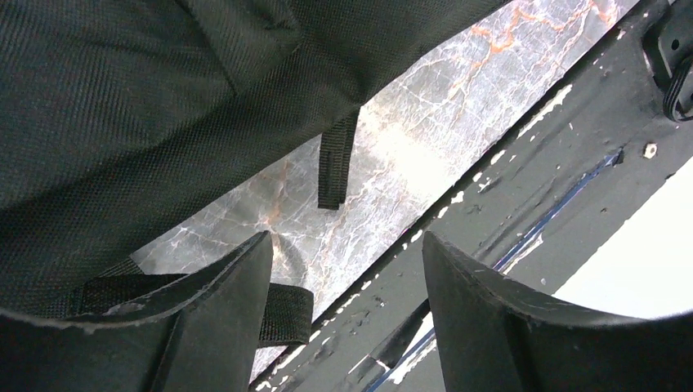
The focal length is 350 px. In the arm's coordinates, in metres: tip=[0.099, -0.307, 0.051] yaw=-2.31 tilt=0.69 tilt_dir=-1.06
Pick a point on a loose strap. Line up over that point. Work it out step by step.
Loose strap: at (335, 163)
Spot straight below the gripper: (327, 213)
Gap right in the image ≈ 0.003 m
Gap up in the image ≈ 0.027 m
Image right, in the arm's axes = (cos(yaw), sin(yaw)) = (cos(-2.31), sin(-2.31)) = (-0.674, -0.739)
Image up, in the arm's axes = (-sin(yaw), cos(yaw)) = (0.739, -0.674)
Move = gap right × image right + gap up × image up = 0.003 × (-0.674, -0.739) + 0.027 × (0.739, -0.674) = (0.018, -0.020) m
New position = tip + move = (0.099, -0.307) + (0.018, -0.020) = (0.117, -0.327) m
Distance to move = √(0.018² + (-0.020)²) = 0.027 m
Lined up already (within 0.02 m)? 0.027 ≥ 0.02, so no
